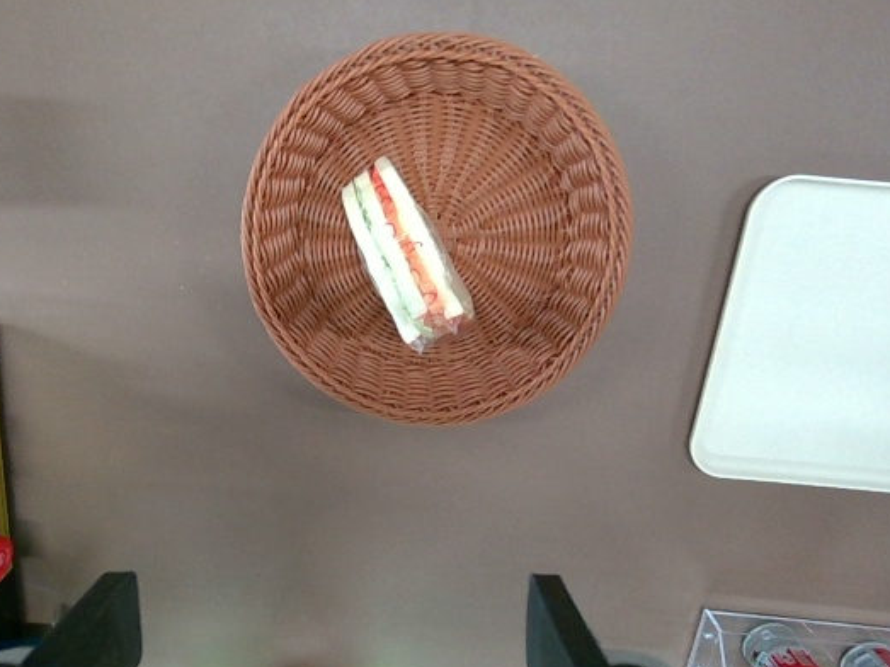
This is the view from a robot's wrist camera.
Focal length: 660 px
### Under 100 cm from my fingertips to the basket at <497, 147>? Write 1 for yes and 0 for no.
1

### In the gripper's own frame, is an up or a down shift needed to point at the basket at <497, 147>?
up

